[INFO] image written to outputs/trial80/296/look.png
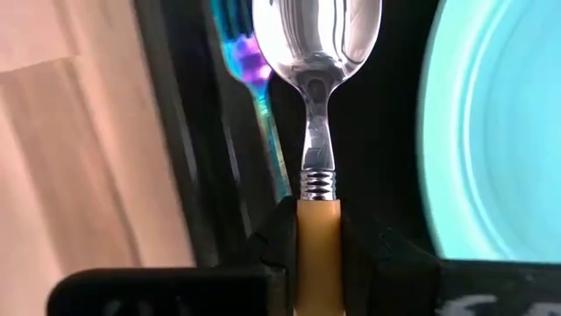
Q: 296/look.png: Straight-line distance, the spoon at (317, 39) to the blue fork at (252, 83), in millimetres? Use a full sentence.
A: The vector from the spoon at (317, 39) to the blue fork at (252, 83) has a length of 44 millimeters.
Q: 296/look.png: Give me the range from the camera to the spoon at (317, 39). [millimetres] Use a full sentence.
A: Seen from the camera, the spoon at (317, 39) lies at a depth of 95 millimeters.
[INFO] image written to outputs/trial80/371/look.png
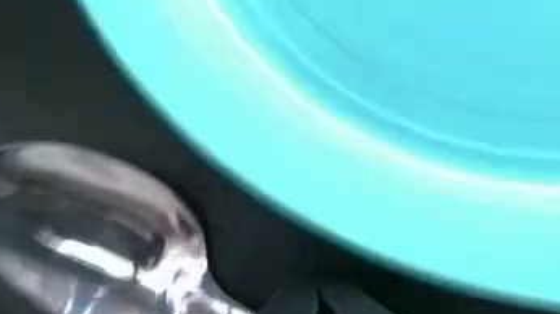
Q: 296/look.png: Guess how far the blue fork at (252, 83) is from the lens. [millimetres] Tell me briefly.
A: The depth of the blue fork at (252, 83) is 130 millimeters.
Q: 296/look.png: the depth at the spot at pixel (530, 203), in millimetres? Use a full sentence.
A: Looking through the camera, the spot at pixel (530, 203) is about 131 millimeters away.
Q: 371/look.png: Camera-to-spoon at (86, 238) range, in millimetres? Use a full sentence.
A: The image puts the spoon at (86, 238) at a depth of 132 millimeters.
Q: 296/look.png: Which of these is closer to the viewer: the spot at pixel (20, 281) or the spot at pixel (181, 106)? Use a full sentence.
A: In the comparison between the spot at pixel (20, 281) and the spot at pixel (181, 106), the closer to the camera is the spot at pixel (181, 106).
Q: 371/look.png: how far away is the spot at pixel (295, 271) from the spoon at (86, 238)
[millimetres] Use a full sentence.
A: Between the spoon at (86, 238) and the spot at pixel (295, 271), the distance is 54 millimeters.
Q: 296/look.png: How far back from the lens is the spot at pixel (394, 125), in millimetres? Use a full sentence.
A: The spot at pixel (394, 125) lies at roughly 132 millimeters from the camera.
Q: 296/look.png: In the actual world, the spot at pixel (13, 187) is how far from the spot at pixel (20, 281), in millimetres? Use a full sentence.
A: Taking depth into account, the spot at pixel (13, 187) and the spot at pixel (20, 281) are 50 millimeters apart.
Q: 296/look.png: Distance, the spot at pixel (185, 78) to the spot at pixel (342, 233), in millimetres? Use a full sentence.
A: The distance separating the spot at pixel (185, 78) and the spot at pixel (342, 233) is roughly 95 millimeters.
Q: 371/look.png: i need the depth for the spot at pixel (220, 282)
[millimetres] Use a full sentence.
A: Measured from the camera, the spot at pixel (220, 282) is 128 millimeters away.
